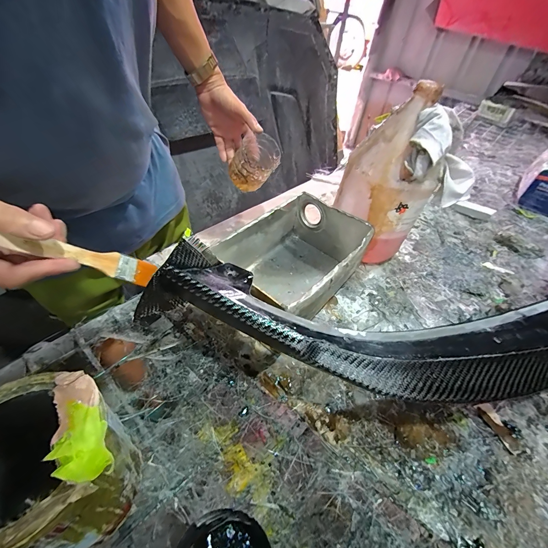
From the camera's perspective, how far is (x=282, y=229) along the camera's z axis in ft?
1.77

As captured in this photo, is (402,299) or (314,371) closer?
(314,371)

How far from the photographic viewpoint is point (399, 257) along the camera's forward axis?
57.1cm

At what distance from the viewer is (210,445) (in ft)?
0.99

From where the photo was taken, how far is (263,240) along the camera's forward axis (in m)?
0.50

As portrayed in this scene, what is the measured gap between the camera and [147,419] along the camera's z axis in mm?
320

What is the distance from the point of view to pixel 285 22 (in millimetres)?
1290

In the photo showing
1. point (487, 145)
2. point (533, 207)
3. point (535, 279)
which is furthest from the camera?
point (487, 145)

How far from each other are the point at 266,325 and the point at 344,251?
286 mm

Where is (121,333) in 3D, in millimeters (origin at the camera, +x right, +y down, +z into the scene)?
(-219, 85, 385)

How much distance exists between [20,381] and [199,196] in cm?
118.0

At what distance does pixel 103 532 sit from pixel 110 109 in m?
0.39

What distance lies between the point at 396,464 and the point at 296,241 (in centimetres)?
39.3

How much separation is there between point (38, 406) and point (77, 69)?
31.5 centimetres

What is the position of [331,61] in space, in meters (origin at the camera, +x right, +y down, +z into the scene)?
(0.327, -1.207, 1.527)

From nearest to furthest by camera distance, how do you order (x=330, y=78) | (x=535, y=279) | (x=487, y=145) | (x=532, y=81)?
(x=535, y=279), (x=487, y=145), (x=330, y=78), (x=532, y=81)

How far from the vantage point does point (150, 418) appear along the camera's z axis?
12.68 inches

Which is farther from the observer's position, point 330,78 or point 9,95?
point 330,78

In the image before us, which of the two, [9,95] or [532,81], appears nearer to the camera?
[9,95]

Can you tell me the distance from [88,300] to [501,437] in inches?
27.44

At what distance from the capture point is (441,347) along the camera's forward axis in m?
0.28

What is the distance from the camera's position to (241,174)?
51.1 centimetres

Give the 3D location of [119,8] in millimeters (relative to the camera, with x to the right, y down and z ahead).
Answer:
(-129, -221, 224)
